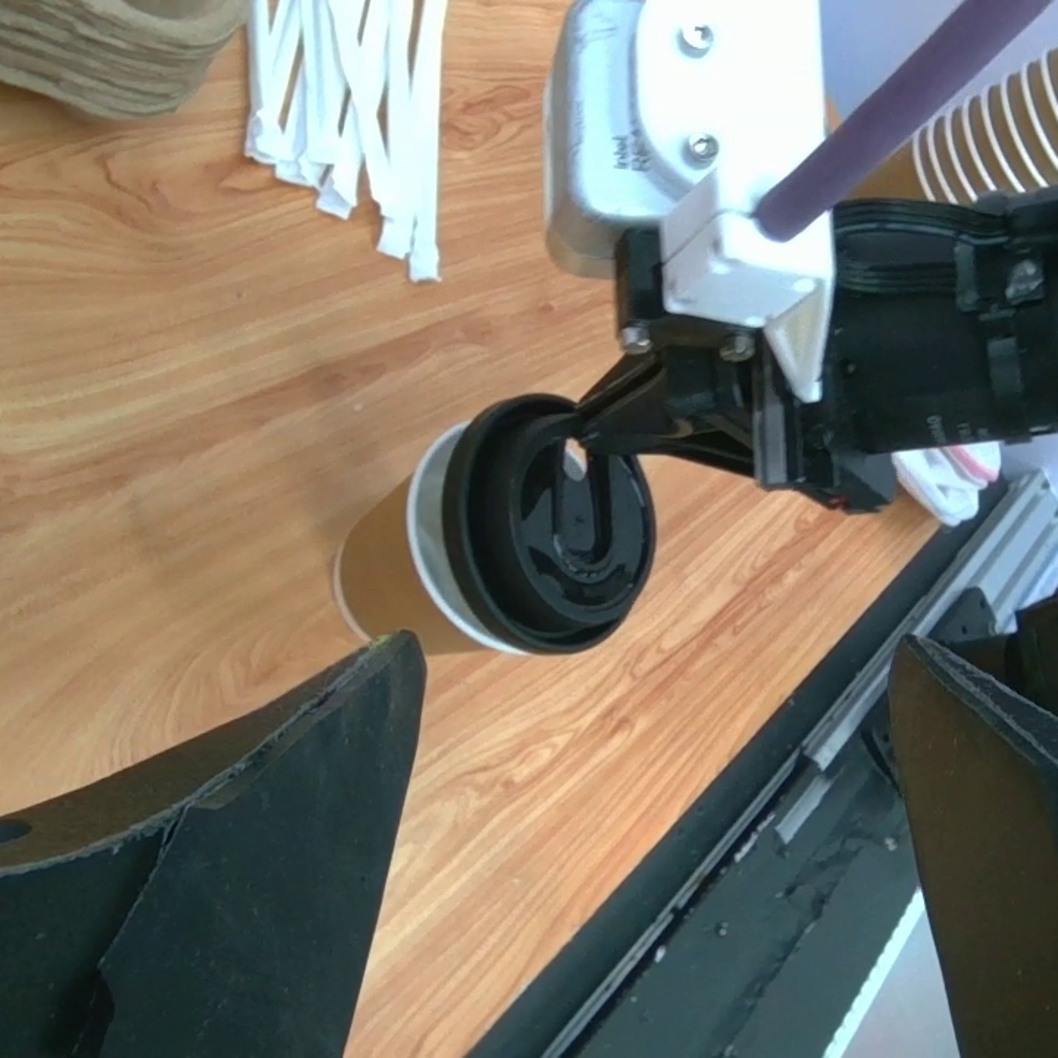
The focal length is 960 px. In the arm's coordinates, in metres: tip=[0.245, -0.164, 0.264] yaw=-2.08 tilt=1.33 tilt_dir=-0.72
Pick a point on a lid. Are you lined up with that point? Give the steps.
Lid: at (563, 529)
Where the gripper would land if lowered straight down: (172, 795)
Error right in the image ≈ 0.067 m
Error up in the image ≈ 0.079 m
Image right, in the arm's axes = (cos(yaw), sin(yaw)) = (cos(-2.08), sin(-2.08)) = (-0.487, -0.873)
Image up, in the arm's axes = (-sin(yaw), cos(yaw)) = (0.873, -0.487)
Move = error right × image right + error up × image up = 0.067 × (-0.487, -0.873) + 0.079 × (0.873, -0.487) = (0.036, -0.097) m
New position = tip + move = (0.245, -0.164) + (0.036, -0.097) = (0.281, -0.261) m
Length of the move = √(0.036² + (-0.097)²) = 0.103 m
Lined up (within 0.02 m)? 0.103 ≥ 0.02, so no
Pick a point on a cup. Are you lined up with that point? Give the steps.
Cup: at (387, 563)
Where the gripper would land if lowered straight down: (172, 795)
Error right in the image ≈ 0.040 m
Error up in the image ≈ 0.080 m
Image right, in the arm's axes = (cos(yaw), sin(yaw)) = (cos(-2.08), sin(-2.08)) = (-0.487, -0.873)
Image up, in the arm's axes = (-sin(yaw), cos(yaw)) = (0.873, -0.487)
Move = error right × image right + error up × image up = 0.040 × (-0.487, -0.873) + 0.080 × (0.873, -0.487) = (0.050, -0.074) m
New position = tip + move = (0.245, -0.164) + (0.050, -0.074) = (0.295, -0.238) m
Length of the move = √(0.050² + (-0.074)²) = 0.089 m
Lined up (within 0.02 m)? 0.089 ≥ 0.02, so no
